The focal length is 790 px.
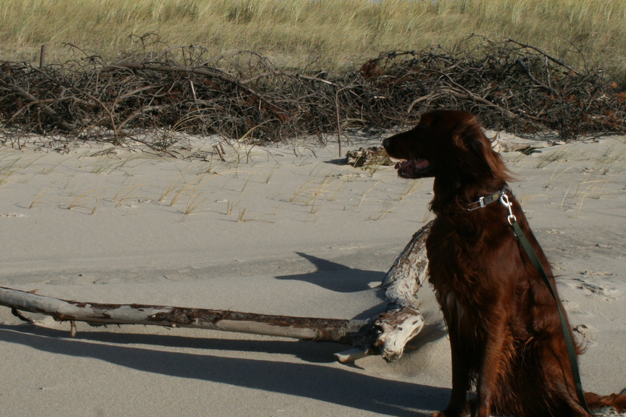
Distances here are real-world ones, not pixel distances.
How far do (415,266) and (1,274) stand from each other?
221cm

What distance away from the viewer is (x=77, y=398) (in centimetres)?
280

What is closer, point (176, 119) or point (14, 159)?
point (14, 159)

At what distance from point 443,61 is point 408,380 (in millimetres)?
6357

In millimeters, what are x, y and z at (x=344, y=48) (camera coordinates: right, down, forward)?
(449, -2331, 11537)

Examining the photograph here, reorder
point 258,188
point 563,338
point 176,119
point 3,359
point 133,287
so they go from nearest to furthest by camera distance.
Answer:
point 563,338, point 3,359, point 133,287, point 258,188, point 176,119

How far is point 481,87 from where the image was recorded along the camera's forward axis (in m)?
8.68

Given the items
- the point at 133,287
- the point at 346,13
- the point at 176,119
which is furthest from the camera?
the point at 346,13

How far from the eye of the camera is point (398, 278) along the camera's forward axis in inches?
143

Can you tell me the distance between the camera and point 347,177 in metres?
6.82

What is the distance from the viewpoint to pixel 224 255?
15.6ft

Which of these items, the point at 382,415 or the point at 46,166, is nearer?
the point at 382,415

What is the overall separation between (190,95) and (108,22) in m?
5.12

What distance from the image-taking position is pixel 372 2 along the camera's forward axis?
15.4m

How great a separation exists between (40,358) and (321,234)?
2471mm

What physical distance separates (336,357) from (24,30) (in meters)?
9.86

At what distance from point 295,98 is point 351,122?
2.36 ft

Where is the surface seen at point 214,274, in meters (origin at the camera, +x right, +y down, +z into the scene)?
(-0.56, 0.37, 4.40)

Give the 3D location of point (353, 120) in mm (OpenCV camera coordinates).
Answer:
(421, -938, 8470)

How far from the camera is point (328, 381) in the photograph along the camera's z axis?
307 cm

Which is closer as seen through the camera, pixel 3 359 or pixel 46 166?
pixel 3 359

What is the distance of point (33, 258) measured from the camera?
4.51m

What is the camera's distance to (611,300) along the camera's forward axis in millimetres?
3918
